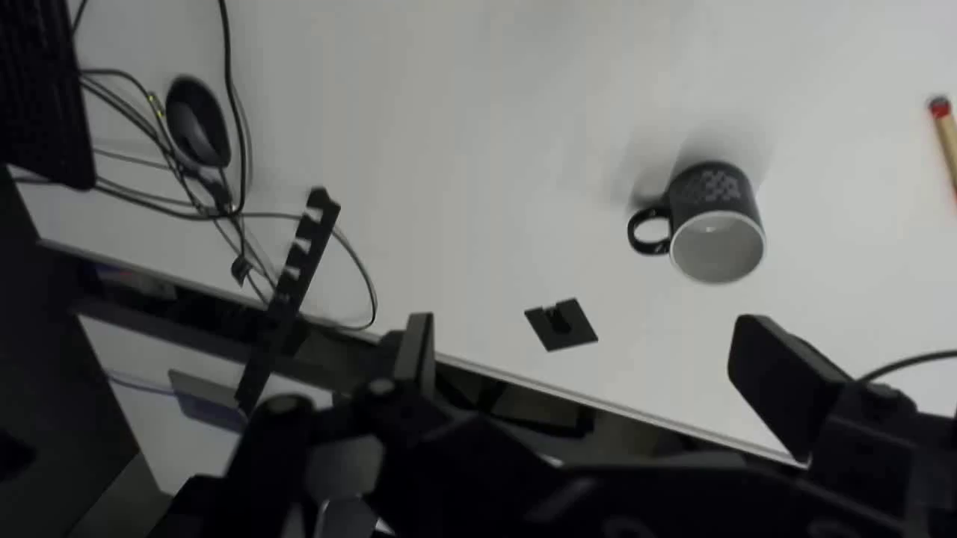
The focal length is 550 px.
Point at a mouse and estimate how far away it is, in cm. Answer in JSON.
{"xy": [194, 113], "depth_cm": 68.0}
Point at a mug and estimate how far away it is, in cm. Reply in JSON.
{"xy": [715, 243], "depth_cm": 56.7}
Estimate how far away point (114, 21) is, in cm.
66.4
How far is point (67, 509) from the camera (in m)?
1.305
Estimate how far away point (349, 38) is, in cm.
59.4
